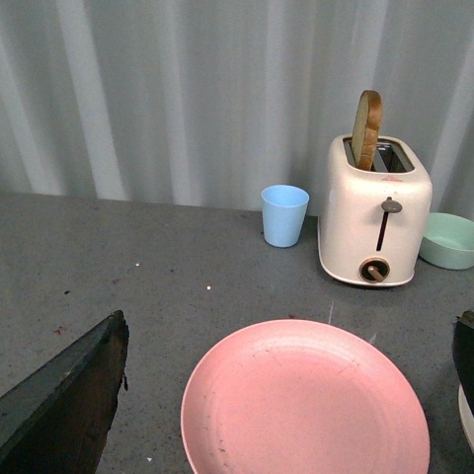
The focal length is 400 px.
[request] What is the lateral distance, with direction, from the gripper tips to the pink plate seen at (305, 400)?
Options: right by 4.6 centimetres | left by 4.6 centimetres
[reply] right by 4.6 centimetres
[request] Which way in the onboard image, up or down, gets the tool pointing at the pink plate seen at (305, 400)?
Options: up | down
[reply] down
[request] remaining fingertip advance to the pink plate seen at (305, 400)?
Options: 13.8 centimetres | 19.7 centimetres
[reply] 19.7 centimetres
